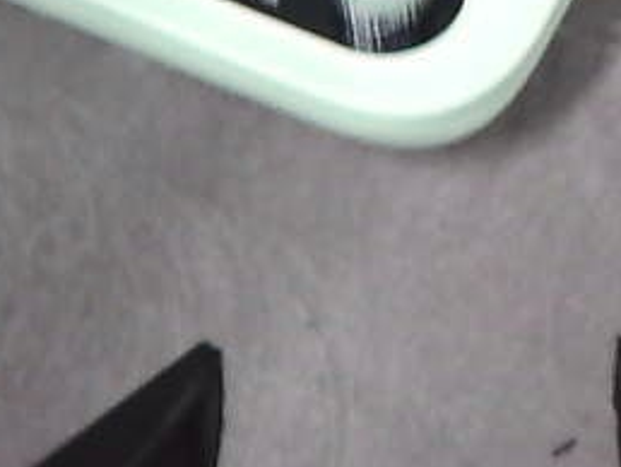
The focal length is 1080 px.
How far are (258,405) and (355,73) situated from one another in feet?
0.345

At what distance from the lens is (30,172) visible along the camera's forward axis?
383 mm

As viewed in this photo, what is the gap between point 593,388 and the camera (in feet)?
1.072

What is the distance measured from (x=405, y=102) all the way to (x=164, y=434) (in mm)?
221

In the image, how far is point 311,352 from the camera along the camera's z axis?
1.126 ft

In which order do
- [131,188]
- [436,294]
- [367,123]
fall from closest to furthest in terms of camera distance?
[367,123], [436,294], [131,188]

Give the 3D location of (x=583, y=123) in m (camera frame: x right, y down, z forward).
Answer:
(0.093, -0.037, 0.362)

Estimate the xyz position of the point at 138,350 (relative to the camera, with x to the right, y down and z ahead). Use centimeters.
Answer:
(-5.3, 3.6, 35.1)

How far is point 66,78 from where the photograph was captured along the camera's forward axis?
397mm

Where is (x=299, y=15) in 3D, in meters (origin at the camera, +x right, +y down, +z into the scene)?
(-0.004, -0.066, 0.328)

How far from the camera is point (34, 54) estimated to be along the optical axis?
0.404 meters

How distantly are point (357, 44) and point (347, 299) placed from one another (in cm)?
8.2

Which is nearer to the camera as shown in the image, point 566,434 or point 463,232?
point 566,434

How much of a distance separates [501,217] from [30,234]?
0.156 meters

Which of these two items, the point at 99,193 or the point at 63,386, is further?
the point at 99,193

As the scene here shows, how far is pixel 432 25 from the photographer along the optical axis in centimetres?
31.9

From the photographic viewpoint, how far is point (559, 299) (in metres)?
0.339

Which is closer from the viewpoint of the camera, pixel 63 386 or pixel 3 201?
pixel 63 386

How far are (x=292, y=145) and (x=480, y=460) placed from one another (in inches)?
4.83

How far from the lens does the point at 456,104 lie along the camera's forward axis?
1.023 feet

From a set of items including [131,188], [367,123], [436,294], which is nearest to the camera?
[367,123]

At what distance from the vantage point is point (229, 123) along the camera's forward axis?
38.1 centimetres
